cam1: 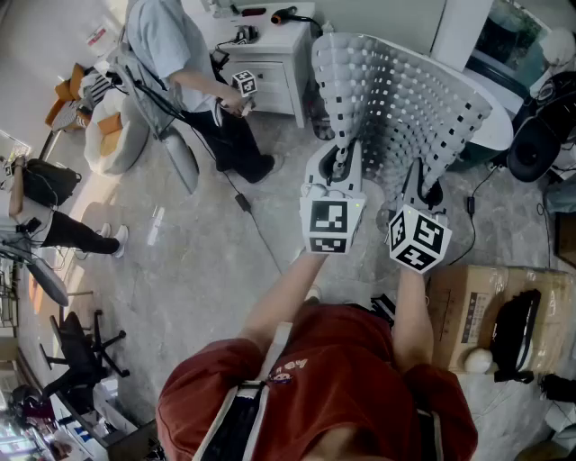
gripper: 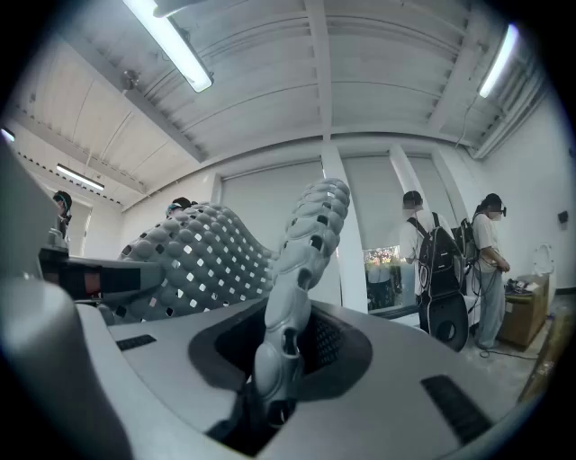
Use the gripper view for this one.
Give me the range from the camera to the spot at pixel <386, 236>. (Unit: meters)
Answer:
1.28
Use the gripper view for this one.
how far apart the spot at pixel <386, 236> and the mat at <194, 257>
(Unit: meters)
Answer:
1.64
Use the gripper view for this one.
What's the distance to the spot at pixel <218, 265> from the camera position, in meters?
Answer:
0.20
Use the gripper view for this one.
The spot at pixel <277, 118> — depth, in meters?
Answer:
1.29
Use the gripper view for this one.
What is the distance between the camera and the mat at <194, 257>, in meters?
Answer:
0.17
